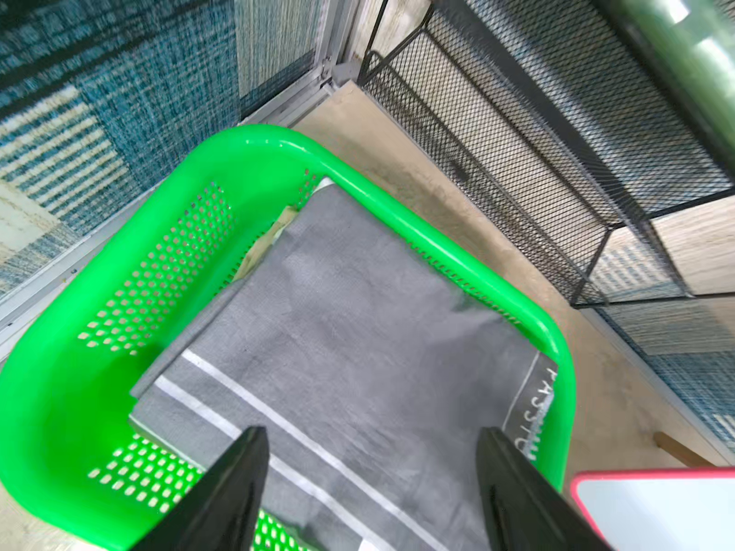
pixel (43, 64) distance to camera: 183 mm
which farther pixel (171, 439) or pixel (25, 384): pixel (171, 439)
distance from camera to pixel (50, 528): 230 mm
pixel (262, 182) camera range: 257 mm
